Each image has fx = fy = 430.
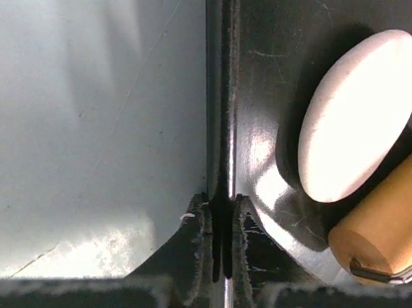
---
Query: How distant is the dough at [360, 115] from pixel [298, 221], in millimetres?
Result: around 56 mm
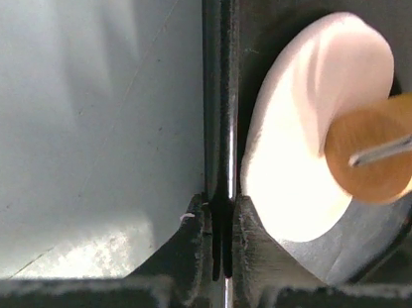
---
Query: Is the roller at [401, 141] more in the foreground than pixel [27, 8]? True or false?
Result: false
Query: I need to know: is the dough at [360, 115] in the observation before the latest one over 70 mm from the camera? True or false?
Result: true
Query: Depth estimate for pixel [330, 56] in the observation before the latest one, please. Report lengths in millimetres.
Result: around 168 mm
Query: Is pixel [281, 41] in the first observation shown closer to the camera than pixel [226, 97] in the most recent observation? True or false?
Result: false
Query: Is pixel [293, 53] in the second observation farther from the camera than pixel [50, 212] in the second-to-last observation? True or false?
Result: true
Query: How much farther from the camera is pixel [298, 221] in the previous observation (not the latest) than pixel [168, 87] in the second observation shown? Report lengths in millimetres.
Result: 70 mm
